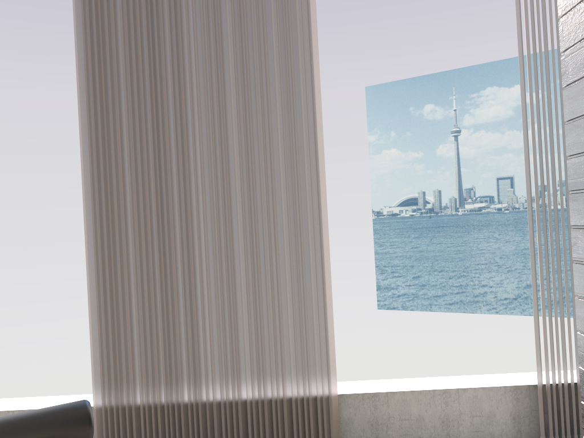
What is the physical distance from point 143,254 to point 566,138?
182 cm

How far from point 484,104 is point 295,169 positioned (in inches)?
1189

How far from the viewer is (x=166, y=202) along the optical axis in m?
2.32

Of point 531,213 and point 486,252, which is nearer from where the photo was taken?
point 531,213

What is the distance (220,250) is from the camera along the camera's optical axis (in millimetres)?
2320

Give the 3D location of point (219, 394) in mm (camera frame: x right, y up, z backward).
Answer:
(-334, -812, -2341)

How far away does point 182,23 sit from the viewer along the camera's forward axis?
2340 millimetres

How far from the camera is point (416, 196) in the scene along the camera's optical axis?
104 feet

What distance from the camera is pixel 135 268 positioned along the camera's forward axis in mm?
2322

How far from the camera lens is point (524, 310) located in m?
28.7

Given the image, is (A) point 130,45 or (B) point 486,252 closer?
(A) point 130,45

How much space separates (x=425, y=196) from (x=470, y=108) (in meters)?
5.85

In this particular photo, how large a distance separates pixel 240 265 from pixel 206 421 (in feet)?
2.44

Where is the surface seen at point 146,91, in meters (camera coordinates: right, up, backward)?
(-0.68, 0.59, -2.34)

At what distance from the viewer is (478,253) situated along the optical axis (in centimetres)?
2993

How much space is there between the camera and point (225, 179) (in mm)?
2340

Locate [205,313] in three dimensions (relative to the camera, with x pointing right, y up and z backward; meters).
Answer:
(-0.40, -0.43, -2.33)

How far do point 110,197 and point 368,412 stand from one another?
5.14 feet

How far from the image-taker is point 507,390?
237cm

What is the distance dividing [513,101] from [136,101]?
3025 cm
